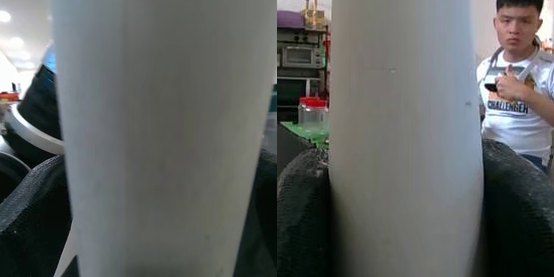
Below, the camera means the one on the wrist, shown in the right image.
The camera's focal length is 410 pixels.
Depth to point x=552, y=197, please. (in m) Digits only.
0.074
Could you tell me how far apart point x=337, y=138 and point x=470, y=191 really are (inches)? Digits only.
1.0
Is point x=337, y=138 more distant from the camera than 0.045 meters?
Yes
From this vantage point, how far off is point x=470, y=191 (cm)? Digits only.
7.7
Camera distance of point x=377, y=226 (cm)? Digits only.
7.3
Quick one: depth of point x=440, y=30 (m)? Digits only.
0.075
